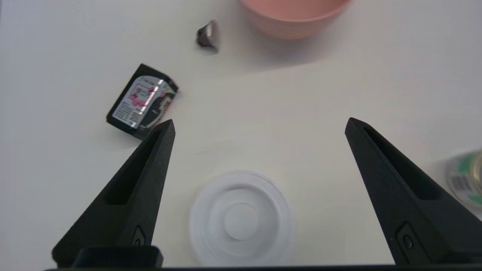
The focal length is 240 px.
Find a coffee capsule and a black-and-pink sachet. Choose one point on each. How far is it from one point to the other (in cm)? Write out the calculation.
Coffee capsule: at (208, 33), depth ≈ 31.0 cm
Black-and-pink sachet: at (142, 99), depth ≈ 27.3 cm
Offset in the image plane ≈ 11.4 cm
Depth offset = 31.0 - 27.3 = 3.7 cm
Distance = √(offset in the image plane² + depth offset²) = √(11.4² + 3.7²) = 12.0 cm
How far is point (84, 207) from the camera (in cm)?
29.0
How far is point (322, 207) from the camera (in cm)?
27.2
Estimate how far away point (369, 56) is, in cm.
31.3
